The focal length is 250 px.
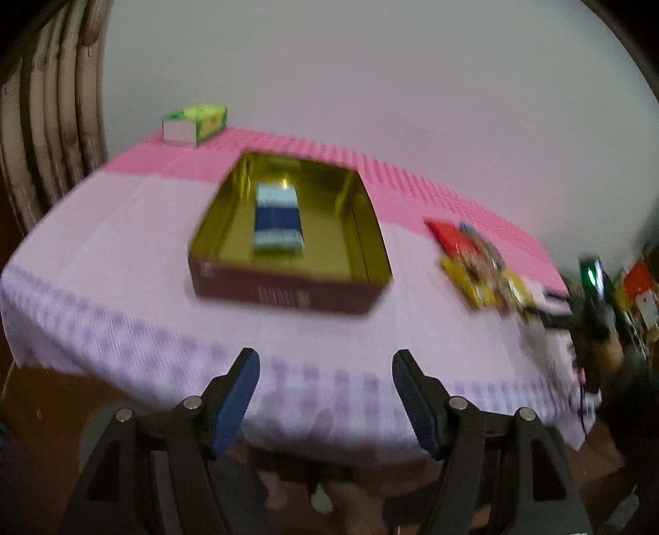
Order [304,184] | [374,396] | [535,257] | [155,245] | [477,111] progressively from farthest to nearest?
[535,257] > [477,111] > [304,184] > [155,245] > [374,396]

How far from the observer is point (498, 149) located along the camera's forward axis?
0.479 meters

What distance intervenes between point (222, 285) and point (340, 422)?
14.3cm

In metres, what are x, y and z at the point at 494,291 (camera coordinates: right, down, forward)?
(0.251, 0.011, 0.312)

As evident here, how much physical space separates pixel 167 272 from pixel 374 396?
227 mm

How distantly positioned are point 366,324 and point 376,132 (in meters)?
0.493

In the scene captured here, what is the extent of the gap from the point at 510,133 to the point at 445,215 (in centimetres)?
34.9

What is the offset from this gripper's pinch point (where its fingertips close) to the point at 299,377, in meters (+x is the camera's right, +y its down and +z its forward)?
(-0.020, 0.039, 0.060)

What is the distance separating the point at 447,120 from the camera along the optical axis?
1.517 ft

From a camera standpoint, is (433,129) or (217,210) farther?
(433,129)

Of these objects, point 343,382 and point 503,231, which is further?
point 503,231

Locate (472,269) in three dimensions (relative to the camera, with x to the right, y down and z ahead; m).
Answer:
(0.207, -0.020, 0.312)

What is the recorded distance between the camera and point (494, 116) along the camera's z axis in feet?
1.368

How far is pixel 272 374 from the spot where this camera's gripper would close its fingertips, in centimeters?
7.7

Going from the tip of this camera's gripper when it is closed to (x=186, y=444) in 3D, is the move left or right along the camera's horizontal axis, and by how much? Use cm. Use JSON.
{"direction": "left", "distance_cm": 3.8}

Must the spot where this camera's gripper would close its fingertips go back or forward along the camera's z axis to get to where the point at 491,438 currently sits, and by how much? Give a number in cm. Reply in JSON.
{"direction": "back", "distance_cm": 7.4}

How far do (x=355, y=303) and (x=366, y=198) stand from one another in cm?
15.2

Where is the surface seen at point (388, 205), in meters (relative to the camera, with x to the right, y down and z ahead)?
(0.111, -0.136, 0.413)

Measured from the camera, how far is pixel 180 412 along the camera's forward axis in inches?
2.50

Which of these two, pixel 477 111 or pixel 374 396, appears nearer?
pixel 374 396

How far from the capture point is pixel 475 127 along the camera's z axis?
45.4 centimetres

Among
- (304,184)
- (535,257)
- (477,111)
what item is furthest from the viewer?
(535,257)

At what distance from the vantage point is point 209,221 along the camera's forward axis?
0.220 meters

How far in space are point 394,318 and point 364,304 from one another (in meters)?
0.051

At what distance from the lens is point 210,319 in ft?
0.659

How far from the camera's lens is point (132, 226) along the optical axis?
24.1cm

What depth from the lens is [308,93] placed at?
458 mm
